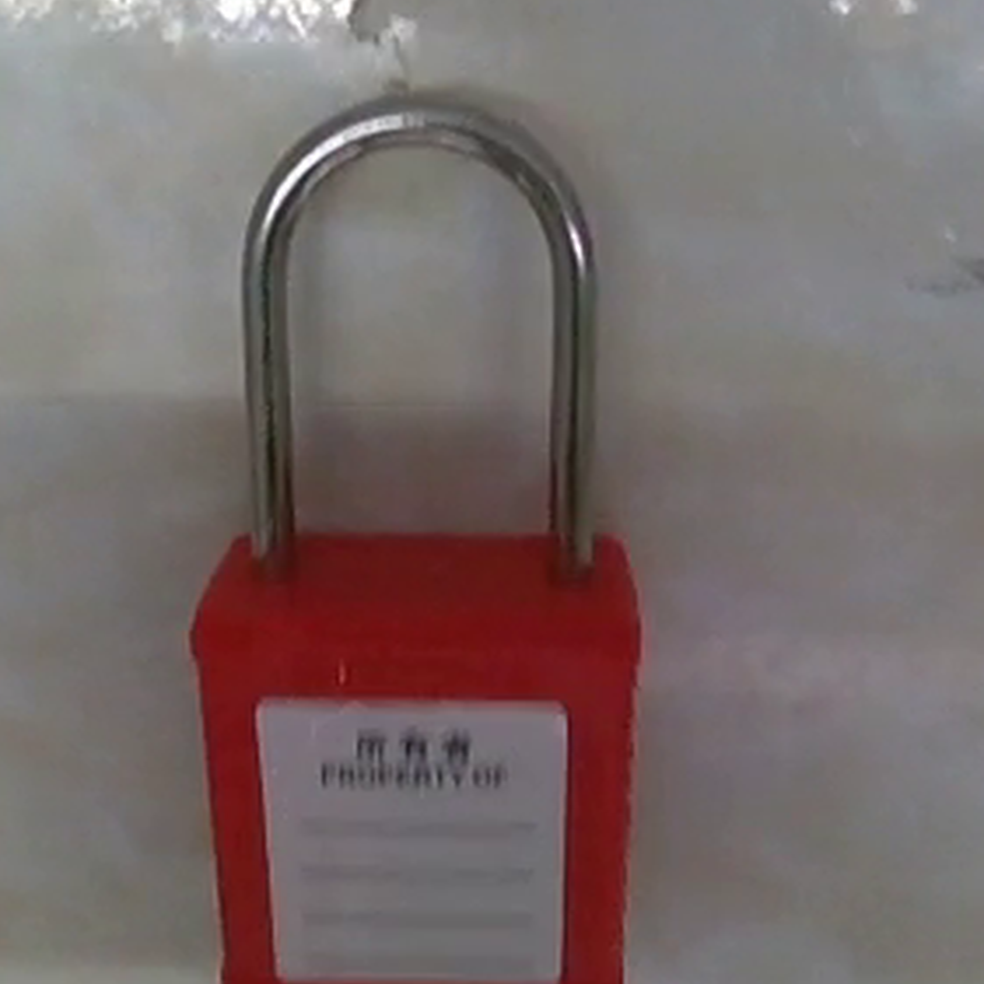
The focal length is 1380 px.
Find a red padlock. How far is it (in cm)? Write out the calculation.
Pixel: (414, 782)
Endpoints: (224, 557), (627, 571)
Apparent size = √((627 − 224)² + (571 − 557)²) = 403 px
Actual size ≈ 3.7 cm
Distance from the camera = focal length × actual size ÷ apparent size = 1380 × 3.7 ÷ 403 = 12.7 cm
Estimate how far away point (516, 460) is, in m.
0.132
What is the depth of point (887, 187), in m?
0.122
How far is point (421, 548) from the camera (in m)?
0.132
